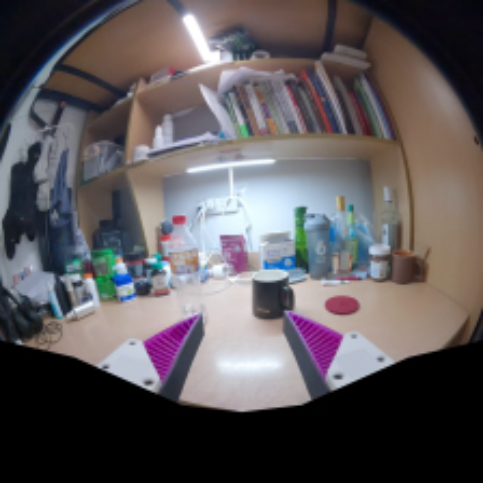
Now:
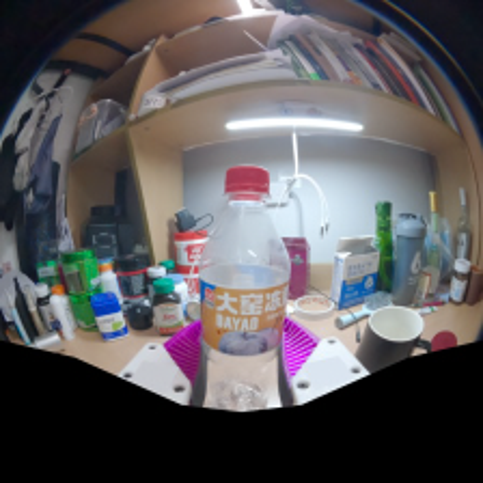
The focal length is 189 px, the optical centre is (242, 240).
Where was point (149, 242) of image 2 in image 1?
[145, 243]
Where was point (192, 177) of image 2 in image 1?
[170, 195]
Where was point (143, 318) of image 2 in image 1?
[144, 287]
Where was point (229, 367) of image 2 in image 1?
[181, 275]
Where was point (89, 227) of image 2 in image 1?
[101, 235]
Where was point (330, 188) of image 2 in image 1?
[268, 198]
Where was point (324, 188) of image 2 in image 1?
[263, 198]
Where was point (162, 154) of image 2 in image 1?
[149, 183]
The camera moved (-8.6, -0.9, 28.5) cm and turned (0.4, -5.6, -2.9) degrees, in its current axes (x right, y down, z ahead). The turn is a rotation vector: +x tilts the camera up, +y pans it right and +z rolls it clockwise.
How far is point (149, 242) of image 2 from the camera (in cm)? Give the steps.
Match in image 1: (145, 243)
Lens distortion: too large to triangulate
Depth ≈ 46.1 cm
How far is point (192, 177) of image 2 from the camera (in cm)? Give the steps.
Match in image 1: (170, 195)
Lens distortion: too large to triangulate
Depth ≈ 66.6 cm
